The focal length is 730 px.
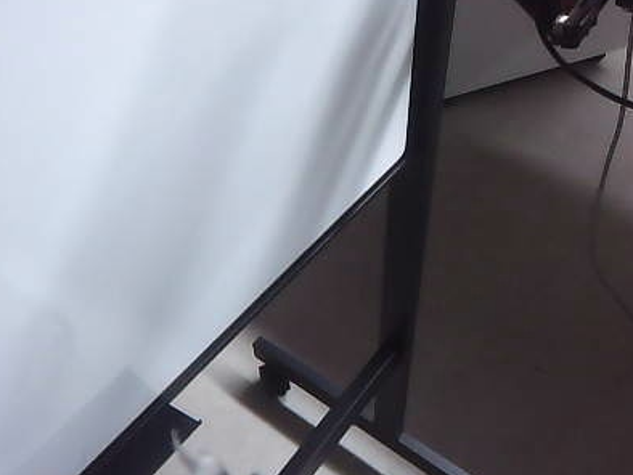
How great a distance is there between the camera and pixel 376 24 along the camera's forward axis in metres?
0.532

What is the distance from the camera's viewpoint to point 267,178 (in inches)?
19.81

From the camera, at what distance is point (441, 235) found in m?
1.544

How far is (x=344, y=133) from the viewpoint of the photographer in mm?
567

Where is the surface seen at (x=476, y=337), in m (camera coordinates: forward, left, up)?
(1.368, -0.297, -0.186)

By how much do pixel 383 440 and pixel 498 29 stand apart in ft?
3.295

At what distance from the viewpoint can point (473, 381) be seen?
4.289ft

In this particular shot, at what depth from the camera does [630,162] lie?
5.447 ft

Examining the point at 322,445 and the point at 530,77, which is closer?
the point at 322,445

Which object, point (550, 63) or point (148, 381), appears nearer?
point (148, 381)

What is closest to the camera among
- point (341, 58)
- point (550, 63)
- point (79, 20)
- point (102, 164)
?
point (79, 20)

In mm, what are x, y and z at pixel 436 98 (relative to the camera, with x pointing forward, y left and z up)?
(651, -107, 125)

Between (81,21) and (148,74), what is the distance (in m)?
0.052

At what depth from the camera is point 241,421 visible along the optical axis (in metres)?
1.272

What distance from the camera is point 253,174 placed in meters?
0.484

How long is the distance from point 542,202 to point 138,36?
4.486 ft

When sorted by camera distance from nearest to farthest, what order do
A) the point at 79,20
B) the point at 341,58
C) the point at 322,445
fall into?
the point at 79,20
the point at 341,58
the point at 322,445

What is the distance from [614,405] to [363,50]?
966mm

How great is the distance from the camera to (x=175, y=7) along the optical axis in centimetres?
36.0

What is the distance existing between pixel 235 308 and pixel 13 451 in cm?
18.6

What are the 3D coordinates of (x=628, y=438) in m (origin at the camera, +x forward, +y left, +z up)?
(1.219, -0.510, -0.329)

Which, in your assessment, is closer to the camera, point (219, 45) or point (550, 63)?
point (219, 45)

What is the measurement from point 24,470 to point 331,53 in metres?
0.326
